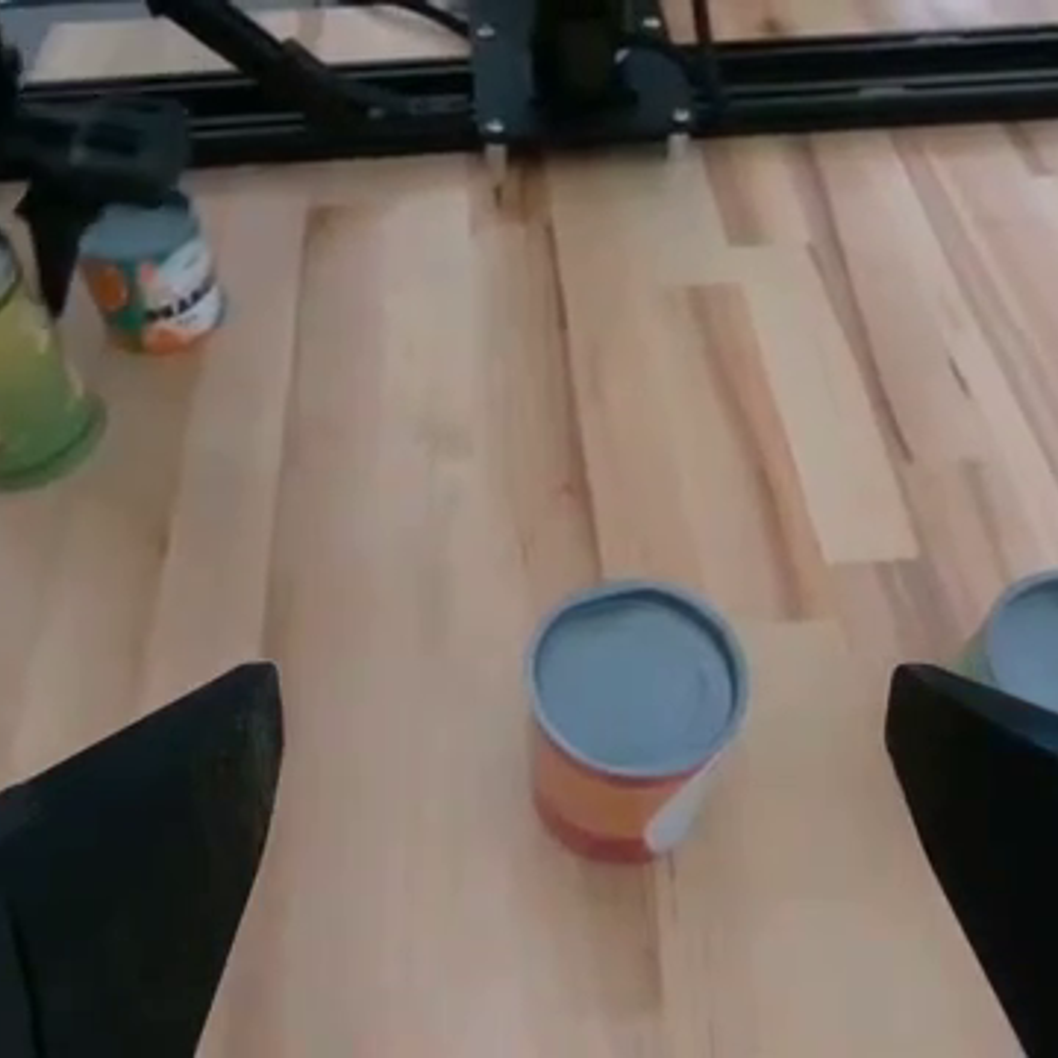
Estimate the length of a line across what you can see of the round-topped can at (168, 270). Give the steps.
Real span ≈ 5.9 cm
Opposite edges: (93, 296), (210, 257)
Span in pixels = √((210 − 93)² + (296 − 257)²) = 123 px
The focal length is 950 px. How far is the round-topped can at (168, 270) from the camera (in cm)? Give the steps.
Depth = focal length × real span ÷ span in pixels = 950 × 5.9 ÷ 123 = 45.6 cm
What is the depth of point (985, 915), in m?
0.090
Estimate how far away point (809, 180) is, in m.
0.552
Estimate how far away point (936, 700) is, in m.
0.097
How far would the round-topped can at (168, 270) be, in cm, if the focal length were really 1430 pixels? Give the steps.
Depth = focal length × real span ÷ span in pixels = 1430 × 5.9 ÷ 123 = 68.6 cm
